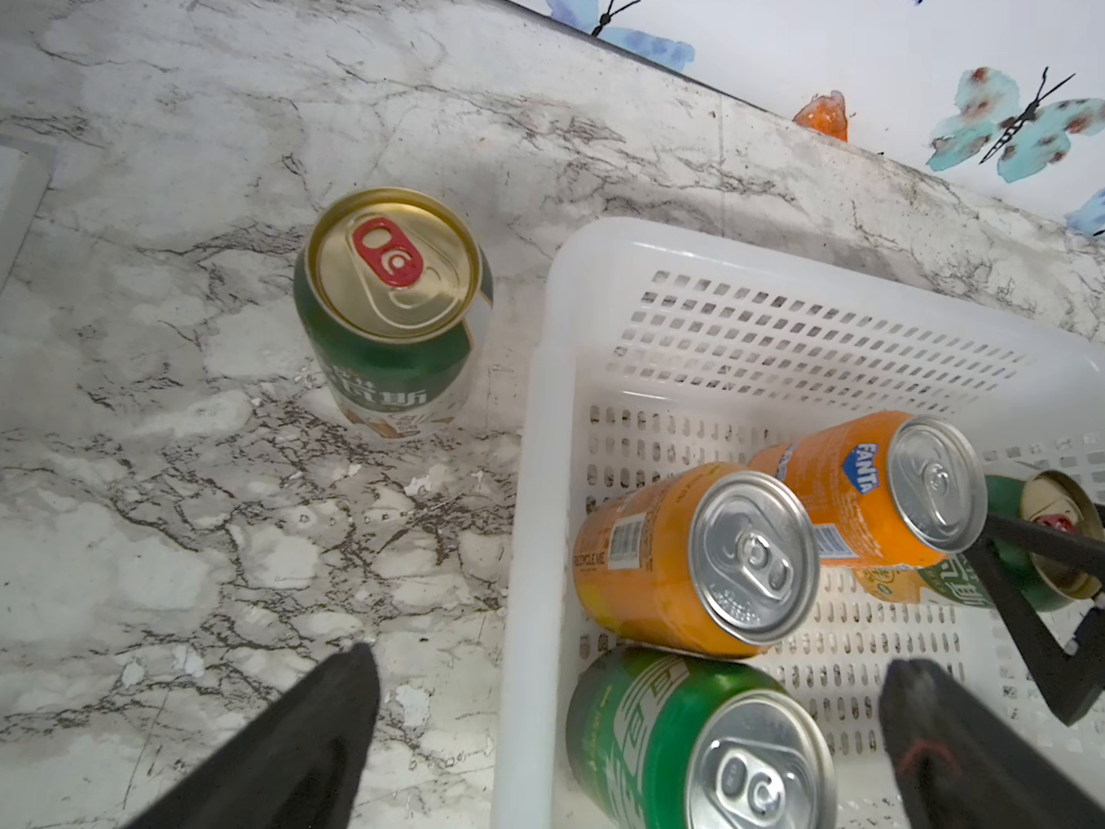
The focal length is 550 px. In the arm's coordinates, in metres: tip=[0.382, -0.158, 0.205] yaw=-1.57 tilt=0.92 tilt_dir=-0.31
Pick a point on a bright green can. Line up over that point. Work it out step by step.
Bright green can: pixel (693, 753)
Going straight down, the gripper lands at: (525, 652)
Offset right in the picture ≈ 0.049 m
Offset up in the picture ≈ -0.026 m
Picture right, in the arm's axes = (cos(yaw), sin(yaw)) = (cos(-1.57), sin(-1.57)) = (0.001, -1.000)
Picture up, in the arm's axes = (-sin(yaw), cos(yaw)) = (1.000, 0.001)
Move = offset right × picture right + offset up × picture up = 0.049 × (0.001, -1.000) + (-0.026) × (1.000, 0.001) = (-0.026, -0.049) m
New position = tip + move = (0.382, -0.158) + (-0.026, -0.049) = (0.356, -0.207) m
Length of the move = √((-0.026)² + (-0.049)²) = 0.055 m
Lined up before moving (within 0.02 m)? 0.055 ≥ 0.02, so no
